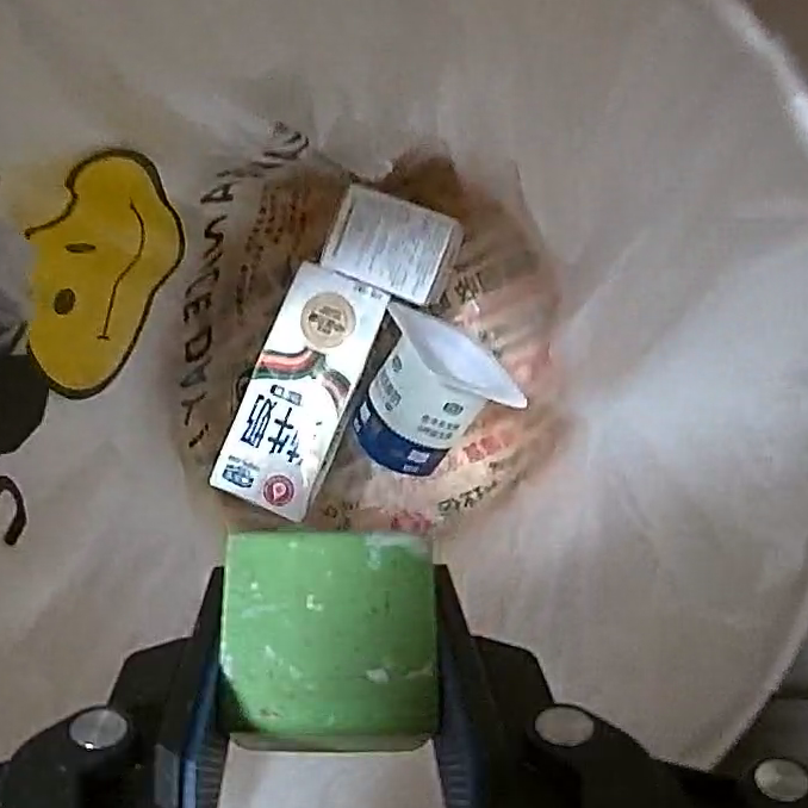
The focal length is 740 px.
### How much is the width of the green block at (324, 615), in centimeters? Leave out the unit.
2.9

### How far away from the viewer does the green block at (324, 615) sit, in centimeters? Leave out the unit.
9.6

